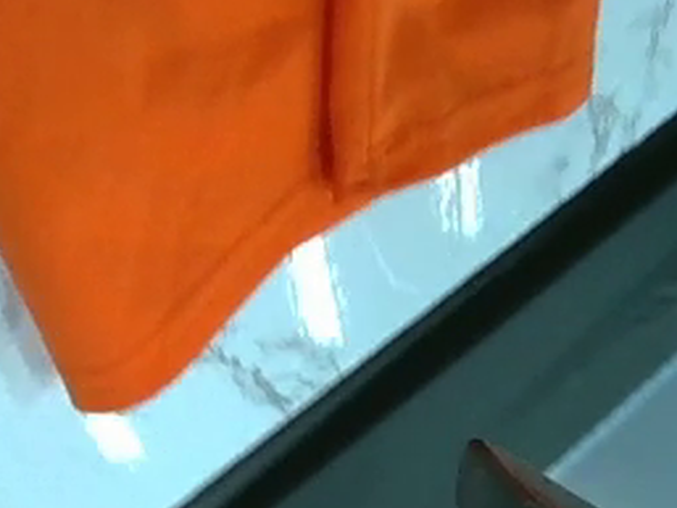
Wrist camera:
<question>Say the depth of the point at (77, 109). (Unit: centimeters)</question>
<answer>19.6</answer>
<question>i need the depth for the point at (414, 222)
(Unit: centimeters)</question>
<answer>31.0</answer>
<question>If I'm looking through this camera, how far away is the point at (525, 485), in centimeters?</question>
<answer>12.7</answer>
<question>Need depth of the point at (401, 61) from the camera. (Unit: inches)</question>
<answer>10.0</answer>
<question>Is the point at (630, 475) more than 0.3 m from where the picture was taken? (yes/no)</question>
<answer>Yes.</answer>
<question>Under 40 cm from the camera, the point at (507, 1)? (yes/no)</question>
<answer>Yes.</answer>
